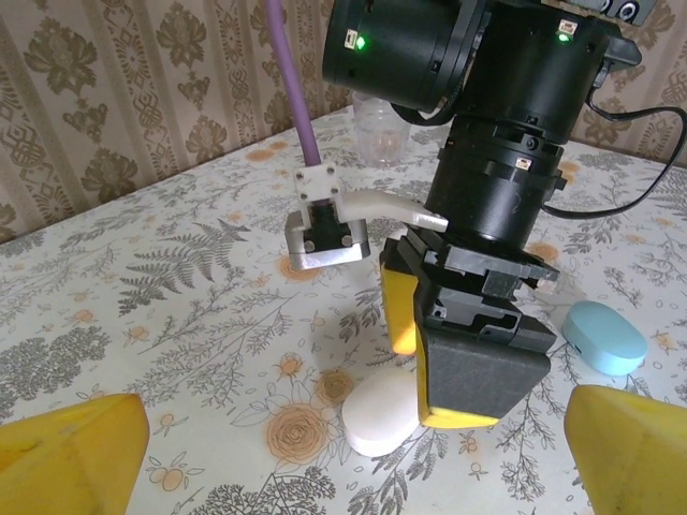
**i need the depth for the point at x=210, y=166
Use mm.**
Depth: 585 millimetres.

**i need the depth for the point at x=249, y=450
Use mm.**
Depth: 263 millimetres.

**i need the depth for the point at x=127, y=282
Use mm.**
Depth: 392 millimetres.

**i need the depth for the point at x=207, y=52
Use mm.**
Depth: 549 millimetres.

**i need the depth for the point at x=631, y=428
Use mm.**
Depth: 71 millimetres.

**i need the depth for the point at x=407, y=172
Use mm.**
Depth: 562 millimetres.

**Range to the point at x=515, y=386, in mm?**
That's 185 millimetres.

